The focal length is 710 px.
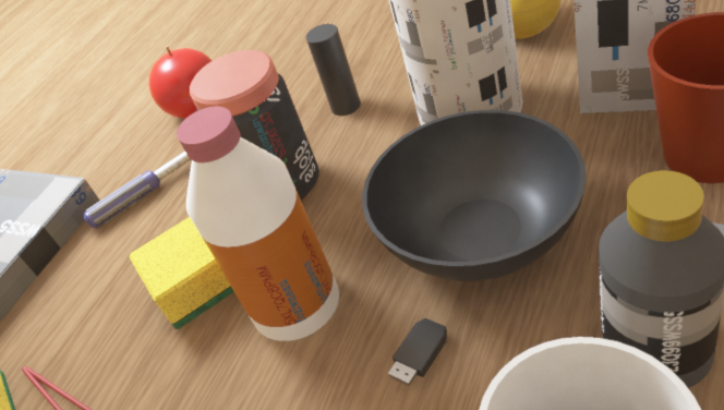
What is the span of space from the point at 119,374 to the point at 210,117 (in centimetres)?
19.9

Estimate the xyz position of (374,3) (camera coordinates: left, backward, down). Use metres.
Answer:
(-0.013, -0.724, -0.207)

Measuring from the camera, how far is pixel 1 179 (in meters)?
0.615

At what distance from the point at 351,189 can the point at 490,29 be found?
0.503ft

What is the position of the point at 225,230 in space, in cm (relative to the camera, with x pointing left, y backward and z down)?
(7.3, -37.5, 1.4)

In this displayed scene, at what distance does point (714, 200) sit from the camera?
0.439 metres

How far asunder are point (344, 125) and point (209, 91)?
0.481ft

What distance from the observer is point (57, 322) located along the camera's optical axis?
0.510 m

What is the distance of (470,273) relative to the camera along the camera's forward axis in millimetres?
396

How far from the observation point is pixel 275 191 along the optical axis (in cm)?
37.9

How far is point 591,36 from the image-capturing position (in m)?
0.477

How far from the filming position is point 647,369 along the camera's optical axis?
29.4 cm

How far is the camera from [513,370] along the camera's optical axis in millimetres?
304

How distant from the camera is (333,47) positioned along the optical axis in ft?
1.819

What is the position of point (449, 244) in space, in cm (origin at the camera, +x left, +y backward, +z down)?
(-5.7, -46.2, 2.6)
